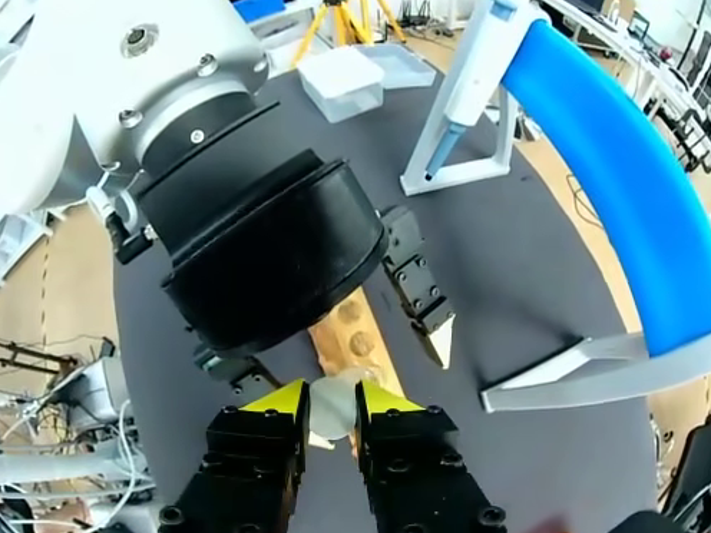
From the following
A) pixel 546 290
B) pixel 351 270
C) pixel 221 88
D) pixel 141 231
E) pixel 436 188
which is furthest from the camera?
pixel 436 188

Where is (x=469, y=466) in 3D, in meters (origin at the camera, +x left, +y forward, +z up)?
(-0.131, 0.264, -0.218)

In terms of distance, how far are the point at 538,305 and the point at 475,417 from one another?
0.152 meters

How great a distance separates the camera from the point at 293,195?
6.6 cm

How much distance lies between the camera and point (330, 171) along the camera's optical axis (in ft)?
0.231

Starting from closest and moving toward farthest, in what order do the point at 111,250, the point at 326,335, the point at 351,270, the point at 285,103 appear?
the point at 351,270
the point at 326,335
the point at 285,103
the point at 111,250

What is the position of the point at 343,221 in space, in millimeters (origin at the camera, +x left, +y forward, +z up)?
(3, 71, 11)

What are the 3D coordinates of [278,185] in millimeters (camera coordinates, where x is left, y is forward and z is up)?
(27, 103, 29)

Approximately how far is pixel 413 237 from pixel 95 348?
180.1 cm

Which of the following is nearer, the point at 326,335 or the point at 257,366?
the point at 257,366

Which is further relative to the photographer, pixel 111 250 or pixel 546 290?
pixel 111 250

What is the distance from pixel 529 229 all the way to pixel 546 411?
0.232 metres

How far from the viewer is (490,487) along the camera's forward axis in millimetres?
249

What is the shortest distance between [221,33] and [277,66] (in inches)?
72.44

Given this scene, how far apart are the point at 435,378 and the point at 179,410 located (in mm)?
317

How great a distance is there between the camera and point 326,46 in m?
1.592

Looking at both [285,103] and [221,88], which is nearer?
[221,88]

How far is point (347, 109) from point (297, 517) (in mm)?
573

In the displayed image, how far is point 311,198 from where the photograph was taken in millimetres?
67

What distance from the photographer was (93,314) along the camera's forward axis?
1.215 meters

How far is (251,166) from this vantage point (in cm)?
10.1

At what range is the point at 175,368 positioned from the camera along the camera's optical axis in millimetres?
329

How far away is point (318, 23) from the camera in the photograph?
124.1cm
